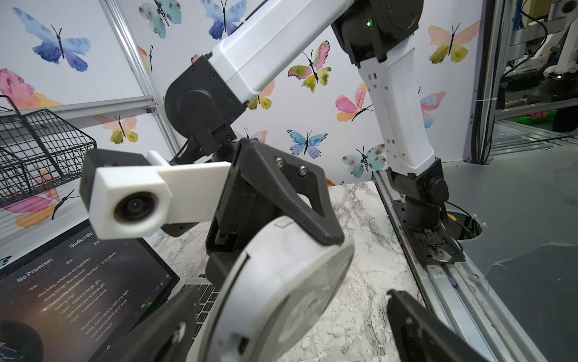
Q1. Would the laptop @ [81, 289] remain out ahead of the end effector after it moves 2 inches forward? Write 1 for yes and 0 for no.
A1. 1

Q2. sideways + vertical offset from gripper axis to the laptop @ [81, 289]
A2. 13.1 inches to the left and 7.7 inches down

